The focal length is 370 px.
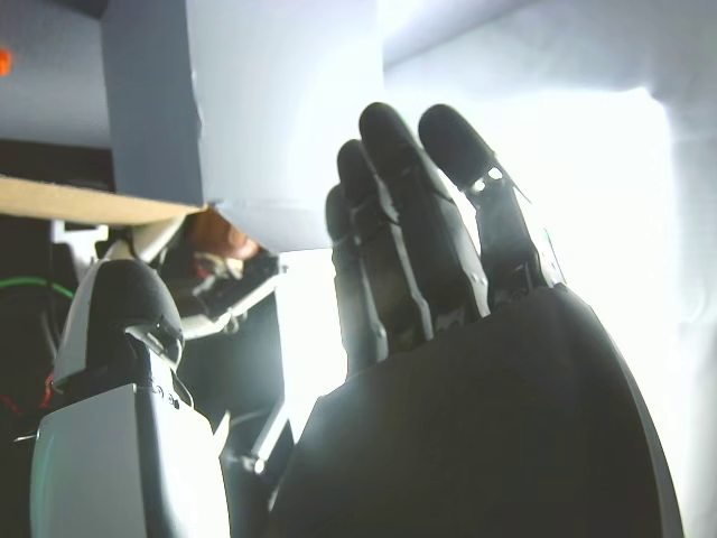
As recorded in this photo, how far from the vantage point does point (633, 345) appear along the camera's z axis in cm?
26.8

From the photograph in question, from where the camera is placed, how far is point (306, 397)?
1.994ft

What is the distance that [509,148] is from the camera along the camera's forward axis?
32.7cm
